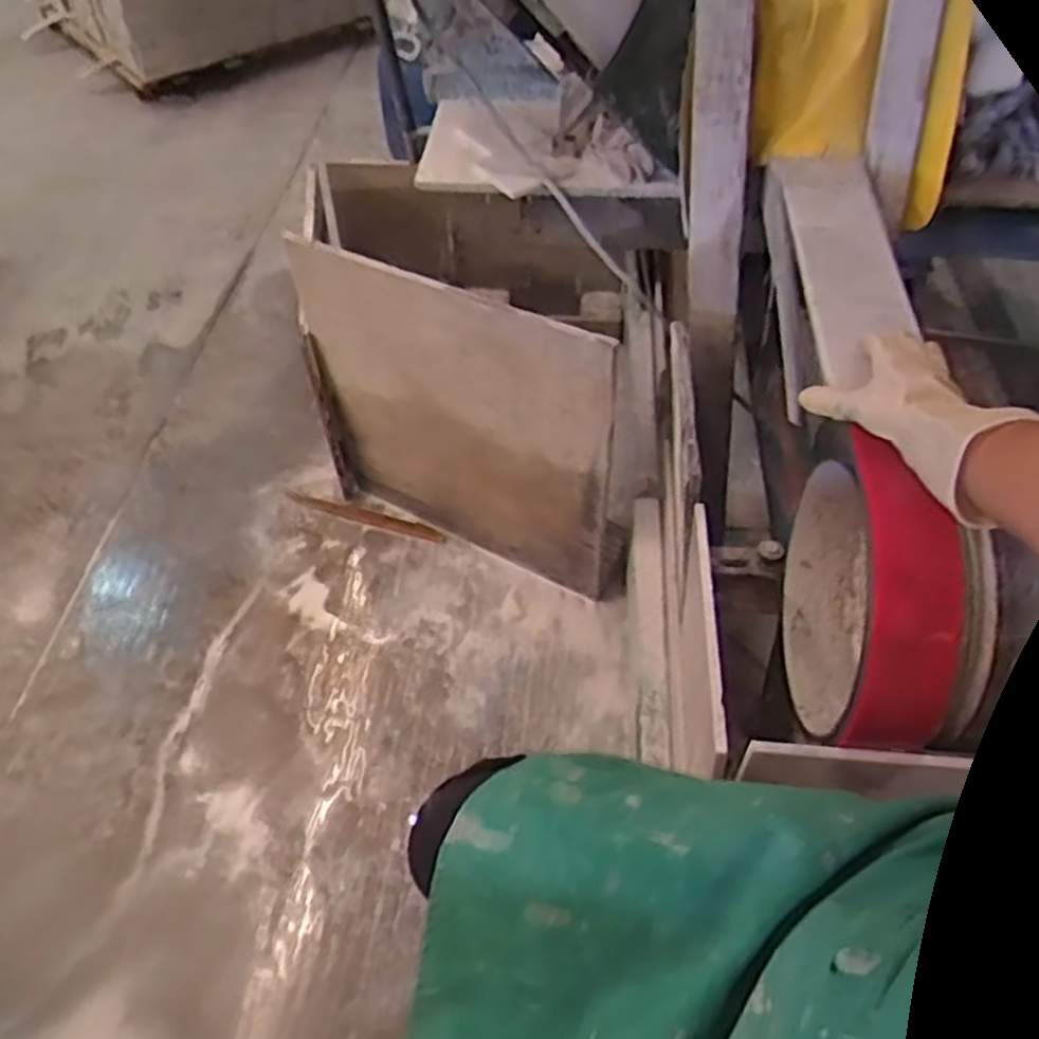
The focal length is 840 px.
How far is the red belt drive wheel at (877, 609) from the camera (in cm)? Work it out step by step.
Opposite edges: (858, 428), (858, 749)
True size ≈ 30.3 cm
Size in the image = 749 - 428 = 321 px
Distance from the camera = focal length · true size / size in the image = 840 · 30.3 / 321 = 79.3 cm
